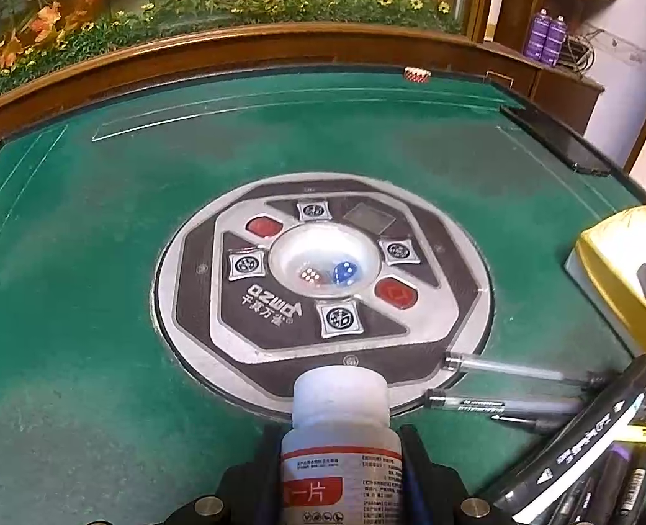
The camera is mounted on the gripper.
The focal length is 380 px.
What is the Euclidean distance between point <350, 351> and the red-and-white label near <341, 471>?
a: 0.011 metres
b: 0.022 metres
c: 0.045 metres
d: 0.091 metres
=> d: 0.091 metres
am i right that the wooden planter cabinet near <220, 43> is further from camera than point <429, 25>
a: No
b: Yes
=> a: No
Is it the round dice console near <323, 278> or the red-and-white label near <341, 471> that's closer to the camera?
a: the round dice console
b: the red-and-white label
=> b: the red-and-white label
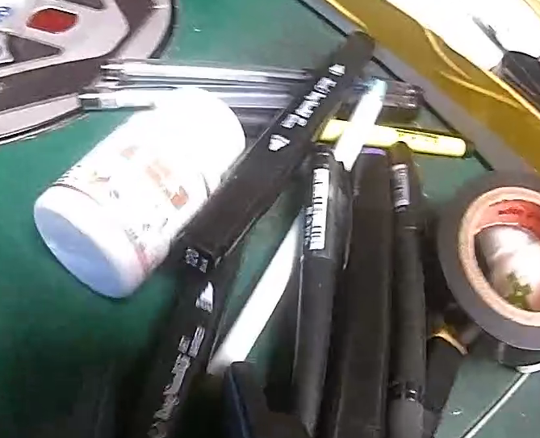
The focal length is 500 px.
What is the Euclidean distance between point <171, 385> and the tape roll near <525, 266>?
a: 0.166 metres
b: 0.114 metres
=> b: 0.114 metres
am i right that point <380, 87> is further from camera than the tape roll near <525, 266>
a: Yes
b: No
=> a: Yes
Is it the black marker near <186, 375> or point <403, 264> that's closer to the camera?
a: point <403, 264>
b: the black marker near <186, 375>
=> b: the black marker near <186, 375>
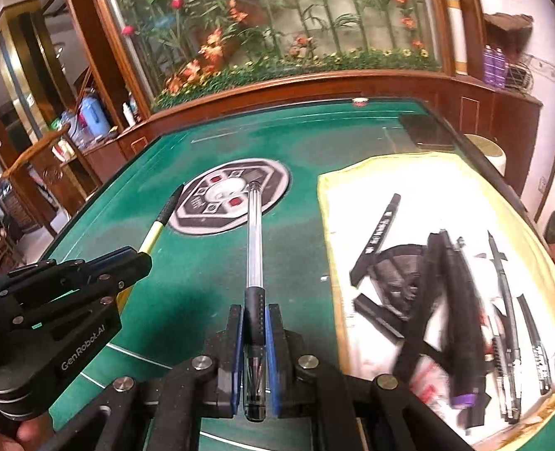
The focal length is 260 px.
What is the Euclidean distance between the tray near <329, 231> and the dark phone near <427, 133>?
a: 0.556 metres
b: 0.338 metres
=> b: 0.338 metres
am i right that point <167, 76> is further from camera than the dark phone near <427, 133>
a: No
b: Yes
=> b: Yes
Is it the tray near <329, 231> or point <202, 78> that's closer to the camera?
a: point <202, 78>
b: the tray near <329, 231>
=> b: the tray near <329, 231>
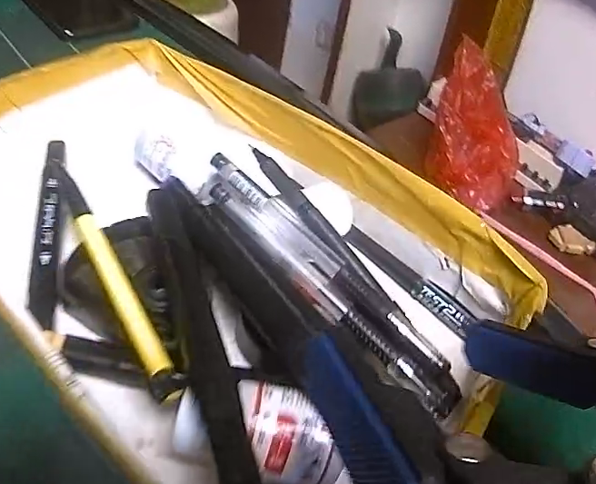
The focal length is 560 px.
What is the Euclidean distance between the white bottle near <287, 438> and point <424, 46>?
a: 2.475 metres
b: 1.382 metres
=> b: 1.382 metres
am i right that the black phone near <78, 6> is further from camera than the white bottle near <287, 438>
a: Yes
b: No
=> a: Yes
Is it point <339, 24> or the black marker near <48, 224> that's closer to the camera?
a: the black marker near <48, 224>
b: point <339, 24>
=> a: the black marker near <48, 224>
